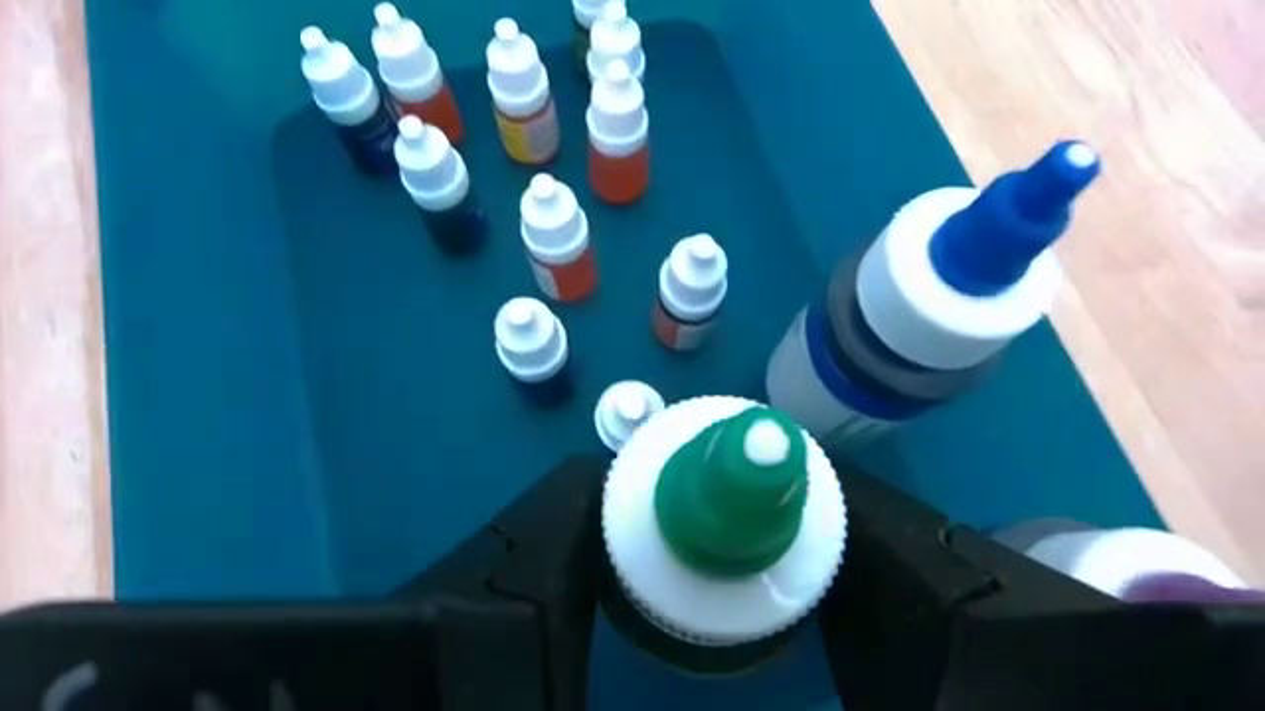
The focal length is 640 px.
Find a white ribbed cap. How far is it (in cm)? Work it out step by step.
Pixel: (692, 273)
Edges: (661, 276), (726, 276)
Size in pixels = 726 − 661 = 65 px
Physical size ≈ 1.7 cm
Depth = focal length × physical size / size in pixels = 640 × 1.7 / 65 = 16.7 cm
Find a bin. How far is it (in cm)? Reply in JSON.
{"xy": [327, 433], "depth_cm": 19.3}
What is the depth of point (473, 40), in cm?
22.3
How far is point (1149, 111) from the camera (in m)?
0.24
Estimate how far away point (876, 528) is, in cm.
7.3
